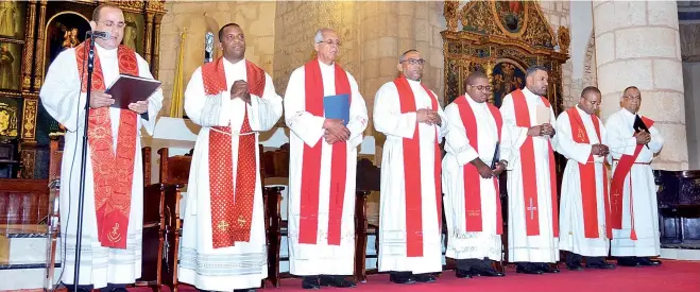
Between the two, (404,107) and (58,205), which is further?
(404,107)

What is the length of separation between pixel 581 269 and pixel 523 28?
6961 mm

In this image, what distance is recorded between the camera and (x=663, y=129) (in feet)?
24.8

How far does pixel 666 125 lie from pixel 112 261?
6.17 meters

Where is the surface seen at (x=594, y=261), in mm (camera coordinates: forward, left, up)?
(6199, -2226, -1055)

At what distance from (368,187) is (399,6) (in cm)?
504

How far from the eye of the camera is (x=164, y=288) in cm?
466

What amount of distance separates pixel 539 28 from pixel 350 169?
8500 mm

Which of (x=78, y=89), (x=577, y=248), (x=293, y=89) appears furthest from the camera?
(x=577, y=248)

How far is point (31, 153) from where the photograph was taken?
32.9ft

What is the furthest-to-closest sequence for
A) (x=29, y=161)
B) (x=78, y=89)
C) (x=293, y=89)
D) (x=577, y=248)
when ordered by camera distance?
(x=29, y=161) > (x=577, y=248) > (x=293, y=89) > (x=78, y=89)

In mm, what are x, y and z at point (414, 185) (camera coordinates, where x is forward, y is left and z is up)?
(5074, -483, -293)

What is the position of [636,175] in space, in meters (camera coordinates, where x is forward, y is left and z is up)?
(6.58, -2.78, -0.29)

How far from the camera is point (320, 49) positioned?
4973mm

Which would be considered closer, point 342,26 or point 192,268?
point 192,268

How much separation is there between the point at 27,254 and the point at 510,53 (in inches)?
363

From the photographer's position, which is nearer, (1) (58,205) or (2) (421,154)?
(1) (58,205)

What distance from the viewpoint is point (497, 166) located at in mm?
5461

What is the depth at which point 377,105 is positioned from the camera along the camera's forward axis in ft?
17.2

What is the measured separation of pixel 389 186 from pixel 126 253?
1986mm

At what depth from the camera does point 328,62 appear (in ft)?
16.3

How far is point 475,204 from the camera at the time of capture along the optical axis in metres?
5.42

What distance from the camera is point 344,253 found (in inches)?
184
